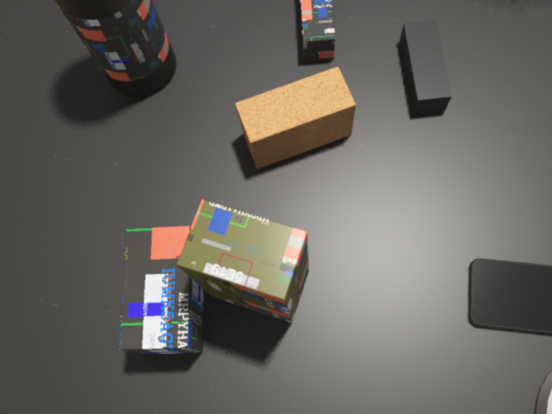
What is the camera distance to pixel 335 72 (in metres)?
0.60

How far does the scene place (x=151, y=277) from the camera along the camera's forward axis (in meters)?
0.55

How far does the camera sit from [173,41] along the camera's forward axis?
71.4cm

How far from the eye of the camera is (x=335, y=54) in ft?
2.28

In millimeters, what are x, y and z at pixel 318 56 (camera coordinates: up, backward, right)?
(182, -683, 52)

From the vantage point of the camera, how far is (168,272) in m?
0.55

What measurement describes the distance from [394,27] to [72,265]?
47.6 cm

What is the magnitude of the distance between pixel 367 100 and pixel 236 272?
1.042 feet

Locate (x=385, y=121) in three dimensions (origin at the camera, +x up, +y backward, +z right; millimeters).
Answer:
(100, -663, 129)

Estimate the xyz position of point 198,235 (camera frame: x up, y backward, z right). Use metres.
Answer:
(-0.023, -0.462, -0.063)

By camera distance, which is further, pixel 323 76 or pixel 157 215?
pixel 157 215

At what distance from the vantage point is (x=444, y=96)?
627mm

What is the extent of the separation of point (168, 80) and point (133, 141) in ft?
0.28

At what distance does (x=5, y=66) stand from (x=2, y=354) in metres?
0.36

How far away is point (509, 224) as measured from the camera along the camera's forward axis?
0.62 meters

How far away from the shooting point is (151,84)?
67.2 centimetres

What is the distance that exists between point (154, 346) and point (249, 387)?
116 mm

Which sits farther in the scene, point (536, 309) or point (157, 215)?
point (157, 215)

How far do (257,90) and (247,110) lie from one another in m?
0.10

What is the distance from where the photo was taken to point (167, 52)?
66.3cm

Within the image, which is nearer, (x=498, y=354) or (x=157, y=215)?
(x=498, y=354)
